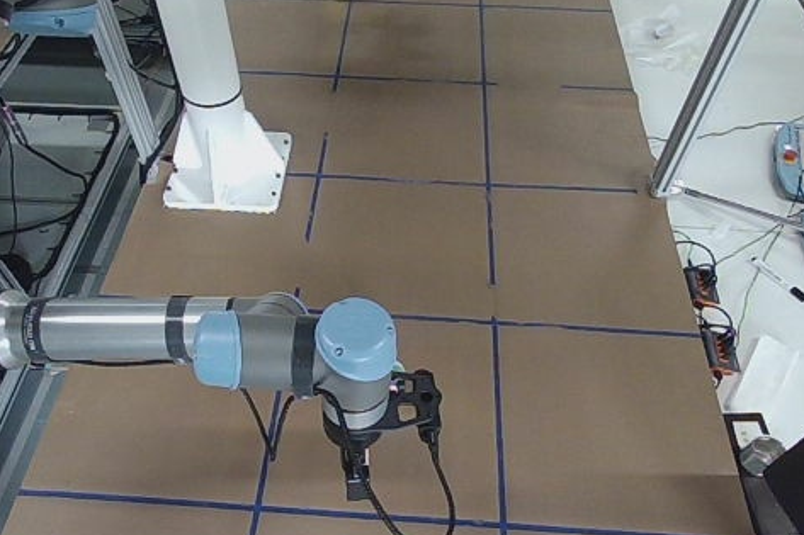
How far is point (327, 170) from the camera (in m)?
1.501
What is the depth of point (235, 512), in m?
1.022
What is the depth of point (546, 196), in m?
1.451
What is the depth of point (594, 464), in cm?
107.0
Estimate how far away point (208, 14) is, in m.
1.128
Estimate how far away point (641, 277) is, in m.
1.306
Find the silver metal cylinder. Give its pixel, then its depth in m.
(755, 457), 1.082 m
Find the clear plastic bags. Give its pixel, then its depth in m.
(660, 43), 1.954 m
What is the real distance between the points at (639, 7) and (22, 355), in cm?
222.3
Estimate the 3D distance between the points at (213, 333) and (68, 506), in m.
0.621
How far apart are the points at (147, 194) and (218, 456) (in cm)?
69.3
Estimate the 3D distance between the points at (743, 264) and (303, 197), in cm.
103.7
